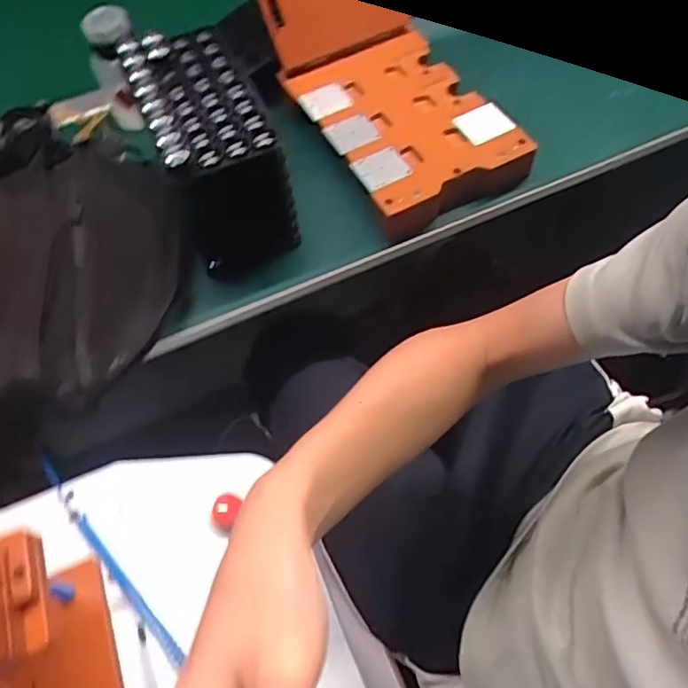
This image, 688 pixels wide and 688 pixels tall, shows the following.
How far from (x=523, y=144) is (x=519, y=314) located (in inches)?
9.40

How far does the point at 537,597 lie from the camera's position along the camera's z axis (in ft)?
1.580

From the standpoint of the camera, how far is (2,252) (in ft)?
1.774

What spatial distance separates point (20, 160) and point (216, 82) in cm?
26.3

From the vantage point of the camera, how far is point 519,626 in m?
0.484

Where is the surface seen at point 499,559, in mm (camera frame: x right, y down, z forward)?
(145, 201, 554)

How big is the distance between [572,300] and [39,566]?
0.364 metres

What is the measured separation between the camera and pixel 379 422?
0.348 meters

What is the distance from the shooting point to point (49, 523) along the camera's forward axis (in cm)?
48.4

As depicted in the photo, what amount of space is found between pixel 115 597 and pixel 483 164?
495mm

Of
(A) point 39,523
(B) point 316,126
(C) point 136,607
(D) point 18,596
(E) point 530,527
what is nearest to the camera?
(D) point 18,596

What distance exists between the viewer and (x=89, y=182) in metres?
0.571

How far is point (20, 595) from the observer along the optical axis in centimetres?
31.4

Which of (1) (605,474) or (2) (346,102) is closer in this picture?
(1) (605,474)

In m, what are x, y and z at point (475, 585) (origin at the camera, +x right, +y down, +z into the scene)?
(0.122, 0.224, 0.549)

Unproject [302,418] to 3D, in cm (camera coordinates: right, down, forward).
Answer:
(-4.5, 8.3, 65.4)

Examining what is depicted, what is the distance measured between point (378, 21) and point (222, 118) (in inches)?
12.02

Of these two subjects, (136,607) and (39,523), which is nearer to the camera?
(136,607)

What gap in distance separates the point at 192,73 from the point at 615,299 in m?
0.416

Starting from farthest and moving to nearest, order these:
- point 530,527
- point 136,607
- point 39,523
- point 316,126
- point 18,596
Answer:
point 316,126 → point 530,527 → point 39,523 → point 136,607 → point 18,596

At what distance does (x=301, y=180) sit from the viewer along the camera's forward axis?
535 mm

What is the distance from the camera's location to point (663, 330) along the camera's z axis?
367mm

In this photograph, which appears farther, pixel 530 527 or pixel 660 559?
pixel 530 527
